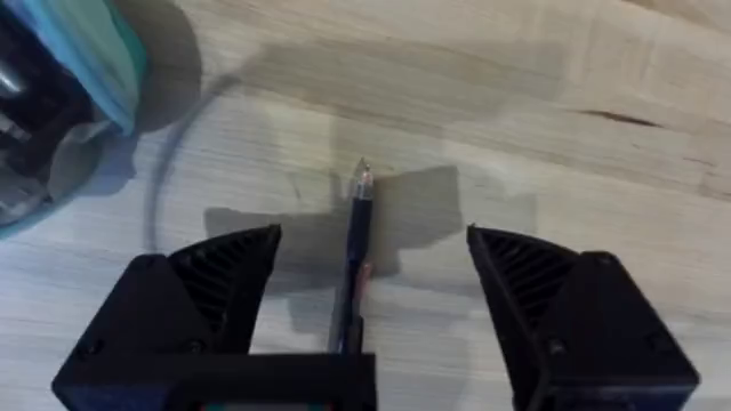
For the surface at (x=385, y=137) and the surface at (x=631, y=255), whose distance to the camera is larger?
surface at (x=631, y=255)
Quick one: depth of the surface at (x=509, y=150) in cm? Leave out the unit.
23.6
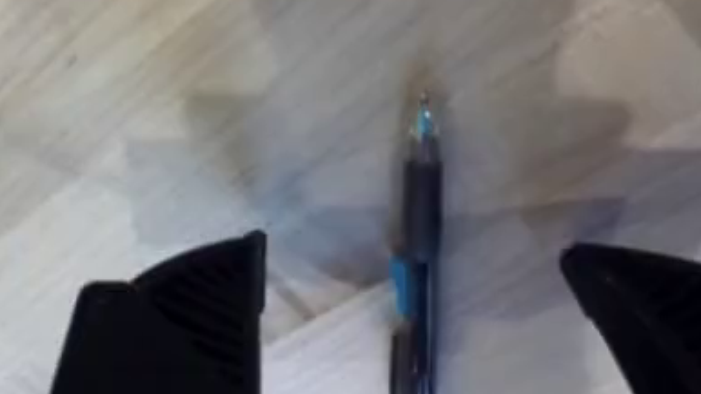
Quick one: depth of the surface at (x=376, y=129) in cm? Leave out the unit.
19.8
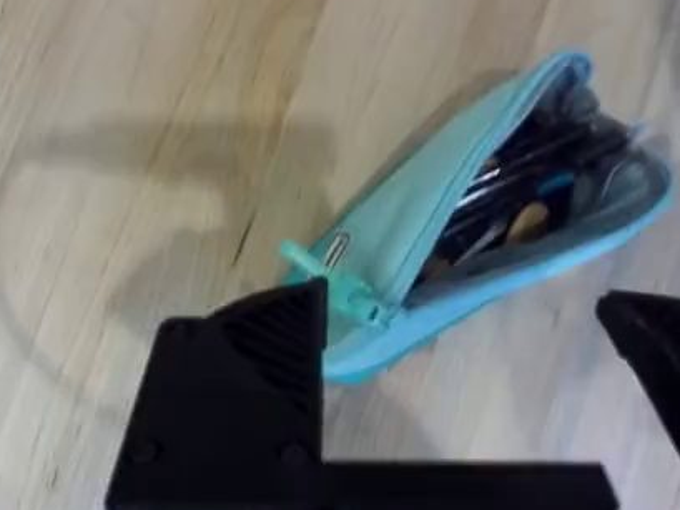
Quick one: depth of the surface at (x=328, y=195) in cm? Leave out the unit.
37.5
